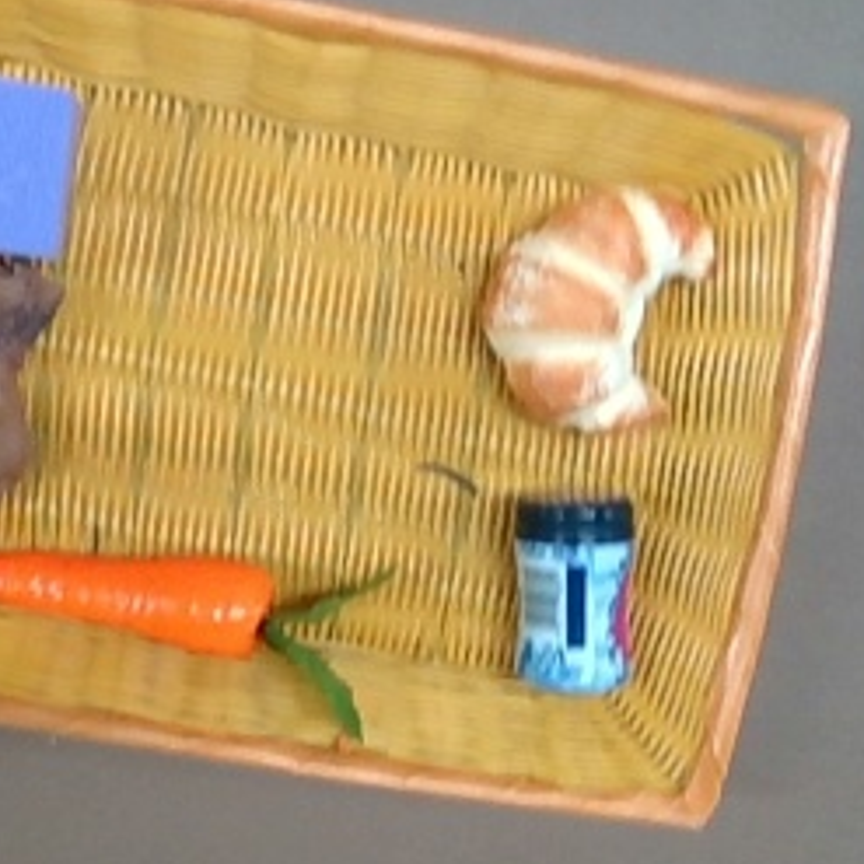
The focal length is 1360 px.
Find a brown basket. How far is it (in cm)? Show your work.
Pixel: (309, 180)
Opposite edges: (196, 752), (334, 9)
Apparent size = √((334 - 196)² + (752 - 9)²) = 756 px
Actual size ≈ 28.7 cm
Depth = focal length · actual size / apparent size = 1360 · 28.7 / 756 = 51.6 cm
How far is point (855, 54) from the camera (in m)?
0.563
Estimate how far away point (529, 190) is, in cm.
56.5
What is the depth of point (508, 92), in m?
0.516
